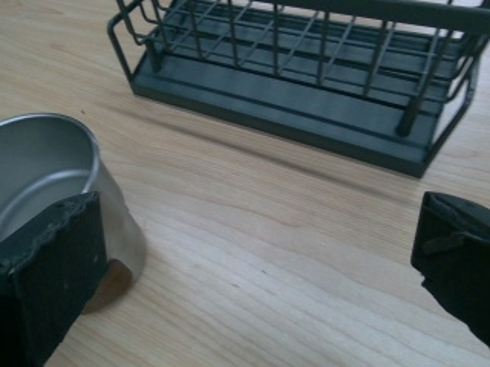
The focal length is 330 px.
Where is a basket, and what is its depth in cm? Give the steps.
Location: (340, 74)
Edge pixels: (132, 88), (473, 88)
Apparent size = 473 - 132 = 341 px
Physical size ≈ 23.3 cm
Distance = focal length · physical size / apparent size = 330 · 23.3 / 341 = 22.5 cm
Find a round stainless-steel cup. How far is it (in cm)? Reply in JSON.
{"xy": [26, 164], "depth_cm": 17.0}
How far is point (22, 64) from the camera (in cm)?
33.1
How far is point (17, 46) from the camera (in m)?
0.352
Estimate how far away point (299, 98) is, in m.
0.231
